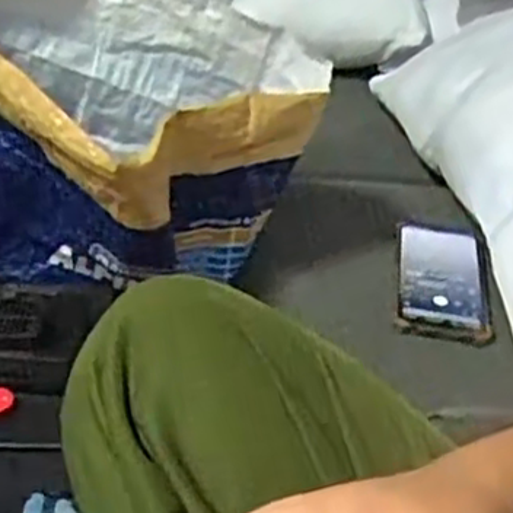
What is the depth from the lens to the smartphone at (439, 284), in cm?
79.1
